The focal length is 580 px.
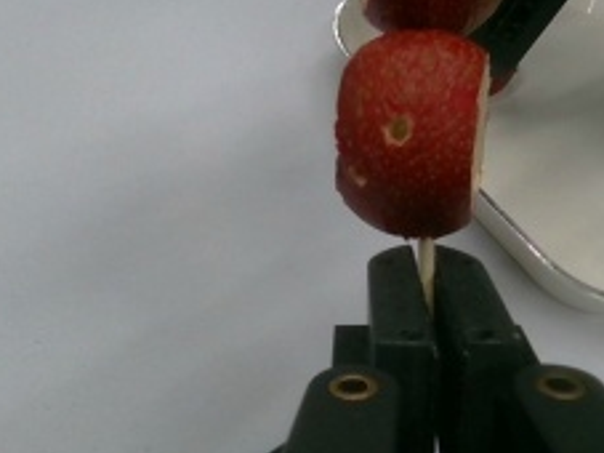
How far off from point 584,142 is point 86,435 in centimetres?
17.9

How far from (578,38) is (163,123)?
167 mm

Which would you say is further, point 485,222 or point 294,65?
point 294,65

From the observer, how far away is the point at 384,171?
8.3cm

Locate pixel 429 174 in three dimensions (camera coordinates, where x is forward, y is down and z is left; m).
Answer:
(0.081, -0.007, -0.018)

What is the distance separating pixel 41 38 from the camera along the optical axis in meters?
0.220

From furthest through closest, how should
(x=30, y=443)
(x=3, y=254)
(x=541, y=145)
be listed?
1. (x=541, y=145)
2. (x=3, y=254)
3. (x=30, y=443)

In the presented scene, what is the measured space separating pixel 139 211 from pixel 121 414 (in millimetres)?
61

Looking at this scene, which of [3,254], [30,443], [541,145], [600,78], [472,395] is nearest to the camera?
[472,395]

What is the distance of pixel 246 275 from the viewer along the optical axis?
0.541 feet

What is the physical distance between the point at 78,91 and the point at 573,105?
175 mm

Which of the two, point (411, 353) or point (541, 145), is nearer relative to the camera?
point (411, 353)

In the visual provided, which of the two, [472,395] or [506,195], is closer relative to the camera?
[472,395]

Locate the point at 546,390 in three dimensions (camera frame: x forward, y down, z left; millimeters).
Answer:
(66, 20, -29)

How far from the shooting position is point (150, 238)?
6.76 inches

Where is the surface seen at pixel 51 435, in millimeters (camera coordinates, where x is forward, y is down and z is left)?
(139, 49, 58)

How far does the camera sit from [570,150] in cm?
19.4

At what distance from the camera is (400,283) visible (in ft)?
0.301

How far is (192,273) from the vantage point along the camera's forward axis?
16.5 centimetres

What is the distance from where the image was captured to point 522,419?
0.208ft

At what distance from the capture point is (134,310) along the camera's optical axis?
158mm

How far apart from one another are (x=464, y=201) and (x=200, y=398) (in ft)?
0.296

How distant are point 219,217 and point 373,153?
0.329 ft
